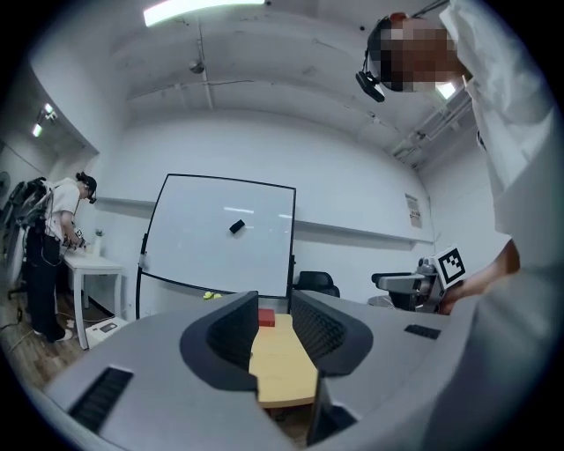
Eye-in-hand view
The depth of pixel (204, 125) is 143 centimetres.
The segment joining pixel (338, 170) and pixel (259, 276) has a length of 151 centimetres.
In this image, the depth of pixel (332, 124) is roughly 174 centimetres.
